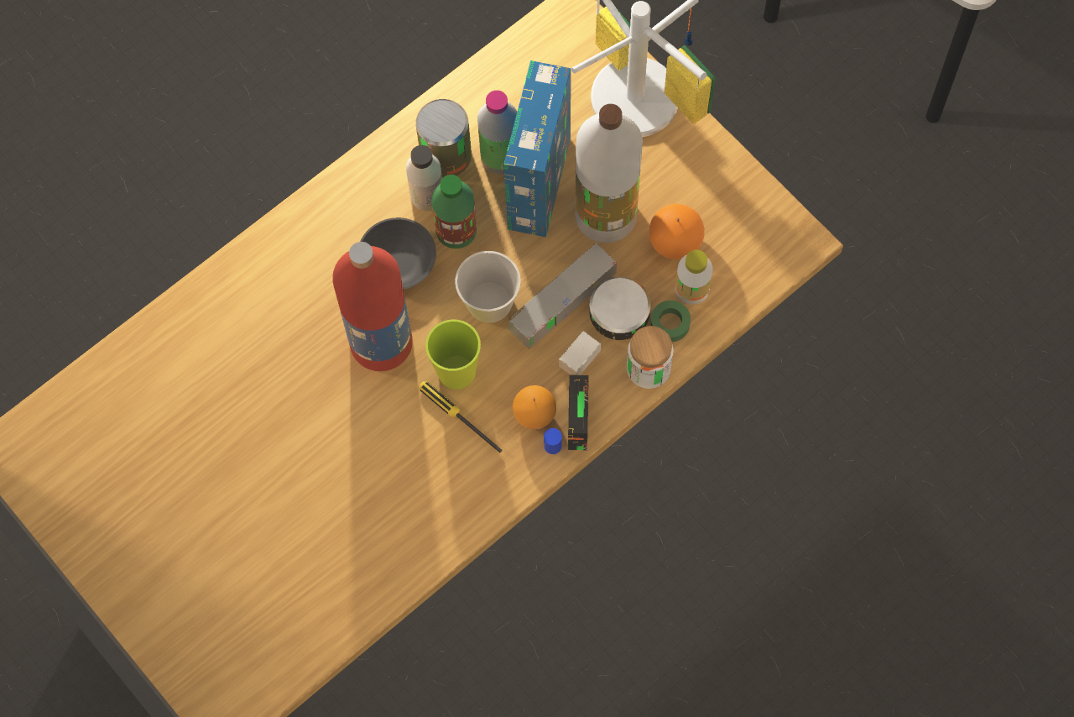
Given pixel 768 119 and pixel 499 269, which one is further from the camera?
pixel 768 119

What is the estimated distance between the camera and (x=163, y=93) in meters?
4.096

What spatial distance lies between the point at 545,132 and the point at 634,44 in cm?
19.6

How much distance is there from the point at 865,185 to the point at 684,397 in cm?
56.2

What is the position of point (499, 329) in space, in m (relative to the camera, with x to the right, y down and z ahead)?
(-0.052, -0.041, 2.916)

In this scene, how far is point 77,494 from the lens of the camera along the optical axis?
9.309 ft

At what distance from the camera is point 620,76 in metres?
3.038

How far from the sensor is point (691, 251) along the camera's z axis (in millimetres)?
2843

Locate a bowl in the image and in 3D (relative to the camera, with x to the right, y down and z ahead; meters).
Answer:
[404,247], at (-0.188, -0.158, 2.957)

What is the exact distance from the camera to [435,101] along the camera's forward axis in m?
2.921

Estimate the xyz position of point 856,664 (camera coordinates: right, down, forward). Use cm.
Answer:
(56.4, 54.0, 367.8)

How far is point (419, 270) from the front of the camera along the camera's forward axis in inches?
115.76

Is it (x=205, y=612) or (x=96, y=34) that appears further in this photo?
(x=96, y=34)

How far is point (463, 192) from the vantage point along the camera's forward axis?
2850mm

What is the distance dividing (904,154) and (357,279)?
5.570ft

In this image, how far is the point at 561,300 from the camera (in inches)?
113.72

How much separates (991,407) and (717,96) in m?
0.808

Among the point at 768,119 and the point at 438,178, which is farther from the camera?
the point at 768,119

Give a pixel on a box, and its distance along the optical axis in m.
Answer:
[578,412], 2.795 m
